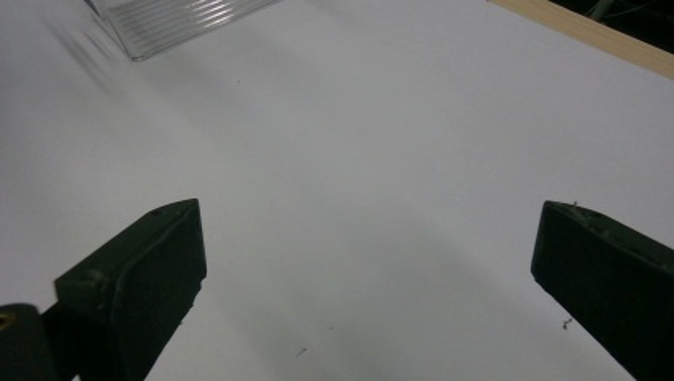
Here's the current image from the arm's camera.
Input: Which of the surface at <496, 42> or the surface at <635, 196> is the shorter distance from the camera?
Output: The surface at <635, 196>.
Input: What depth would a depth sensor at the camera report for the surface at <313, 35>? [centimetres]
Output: About 33.0 centimeters.
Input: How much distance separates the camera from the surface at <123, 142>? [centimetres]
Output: About 25.2 centimeters.
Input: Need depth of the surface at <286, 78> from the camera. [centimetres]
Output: About 29.5 centimeters.
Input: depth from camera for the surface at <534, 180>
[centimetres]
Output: About 24.4 centimeters.
